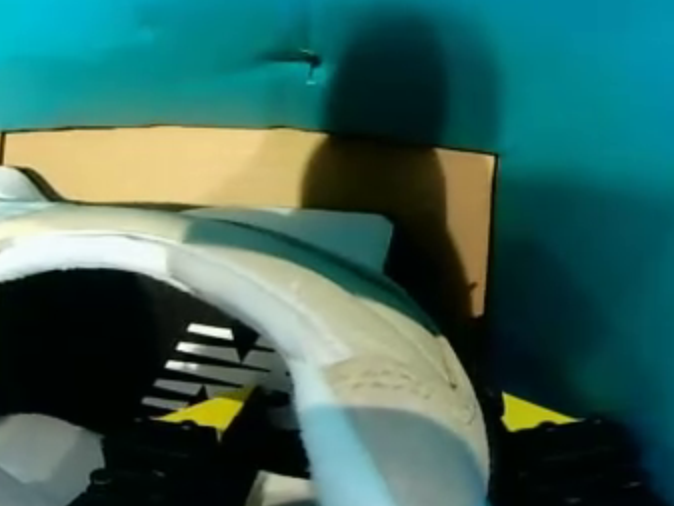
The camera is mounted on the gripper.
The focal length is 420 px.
Say the depth of pixel x=267, y=129. Measure in centimeters. Number only. 14.2
How much further away from here is pixel x=277, y=129 than pixel x=465, y=65? Measure in centimeters. Number only. 5.9
Is pixel x=357, y=167 nearer to the point the photo was taken from than pixel x=207, y=425? No
Pixel x=627, y=315: more than 20 centimetres from the lens or not? No
Find the depth of pixel x=483, y=115. Measure in centimeters. Number only. 11.2
